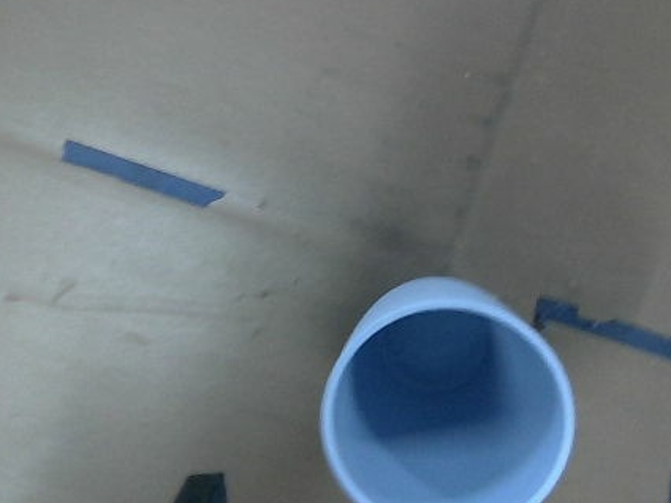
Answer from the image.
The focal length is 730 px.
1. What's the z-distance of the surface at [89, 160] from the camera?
335 mm.
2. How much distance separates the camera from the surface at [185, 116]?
329 mm.
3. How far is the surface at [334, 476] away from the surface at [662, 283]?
174 mm.
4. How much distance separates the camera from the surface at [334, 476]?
347 mm.
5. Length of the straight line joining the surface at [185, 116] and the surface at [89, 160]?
48 mm.
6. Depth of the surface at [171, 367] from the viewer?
346 mm.
